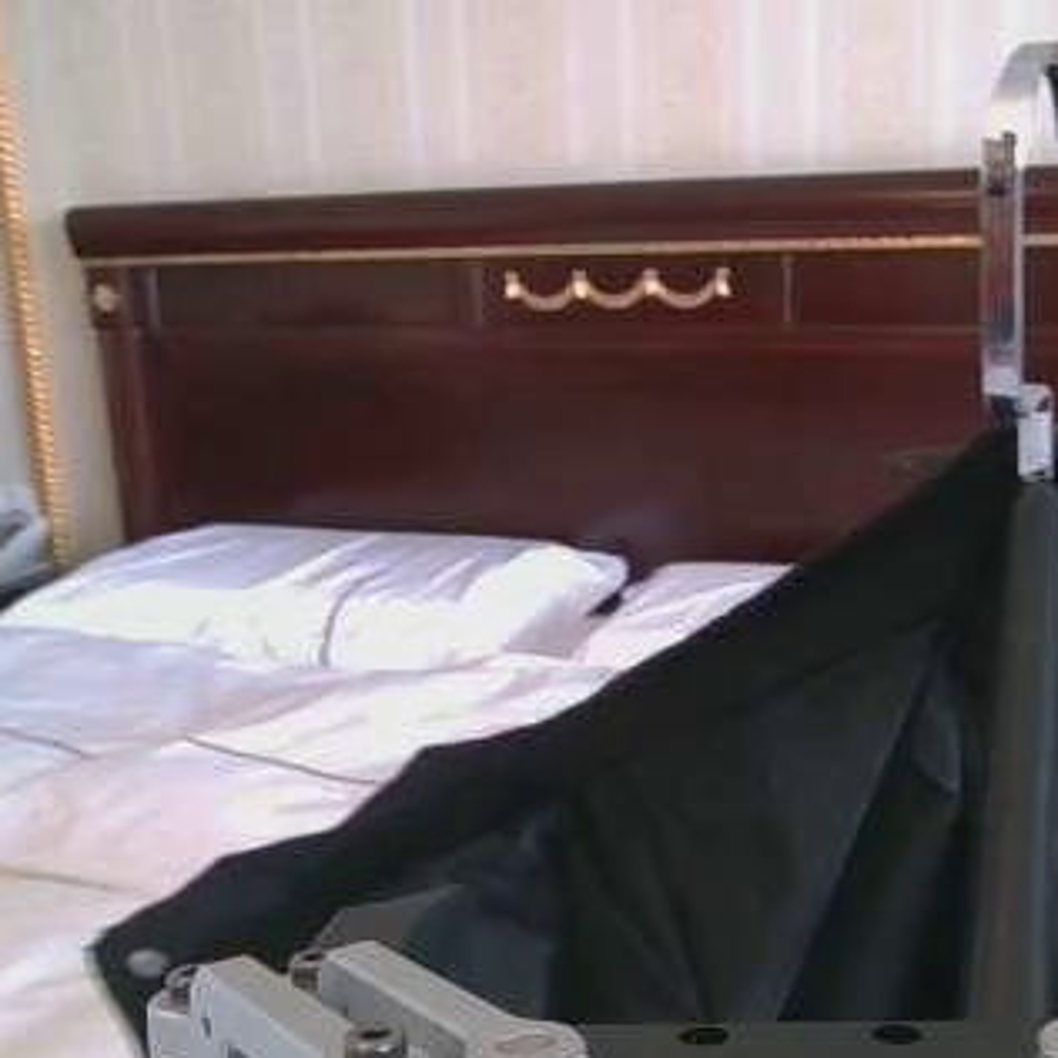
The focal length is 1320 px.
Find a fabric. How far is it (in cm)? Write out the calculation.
Pixel: (313, 597)
Edges: (50, 585), (592, 612)
Apparent size = sqrt((592 - 50)^2 + (612 - 585)^2) = 543 px
Real size: about 78.6 cm
Depth = focal length * real size / apparent size = 1320 * 78.6 / 543 = 191.1 cm
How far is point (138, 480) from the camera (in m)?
2.264
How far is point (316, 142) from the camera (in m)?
2.066
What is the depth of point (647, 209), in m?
1.852
